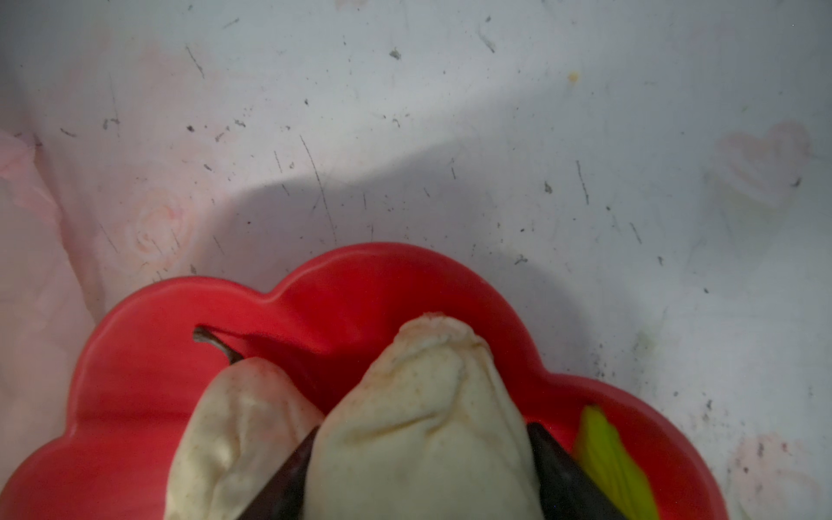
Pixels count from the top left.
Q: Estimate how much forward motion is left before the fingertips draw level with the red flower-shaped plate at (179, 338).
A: Approximately 2.2 cm.
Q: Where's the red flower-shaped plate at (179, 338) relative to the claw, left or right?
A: My answer: left.
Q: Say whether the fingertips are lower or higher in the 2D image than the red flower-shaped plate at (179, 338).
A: The fingertips are lower in the 2D image.
